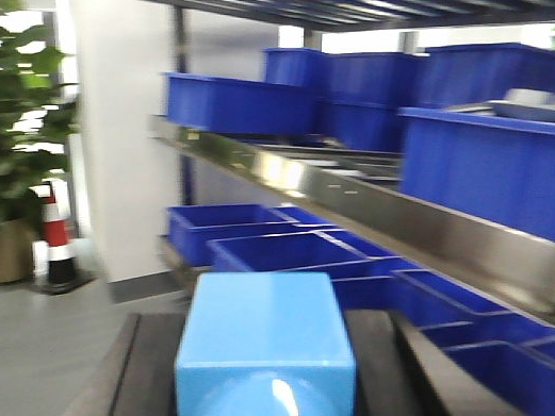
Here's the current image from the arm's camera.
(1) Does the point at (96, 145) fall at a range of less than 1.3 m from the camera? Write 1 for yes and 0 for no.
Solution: 0
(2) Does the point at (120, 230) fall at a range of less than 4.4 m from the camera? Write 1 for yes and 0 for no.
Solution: 1
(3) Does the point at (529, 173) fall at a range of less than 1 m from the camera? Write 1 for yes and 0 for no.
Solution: 1
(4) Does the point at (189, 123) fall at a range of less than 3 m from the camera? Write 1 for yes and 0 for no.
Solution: 1
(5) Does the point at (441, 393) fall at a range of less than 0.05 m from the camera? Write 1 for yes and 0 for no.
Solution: 0
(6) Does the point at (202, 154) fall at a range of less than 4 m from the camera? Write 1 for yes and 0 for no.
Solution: 1
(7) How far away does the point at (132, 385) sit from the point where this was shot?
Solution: 0.1 m
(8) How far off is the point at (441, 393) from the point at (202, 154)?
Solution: 1.6 m
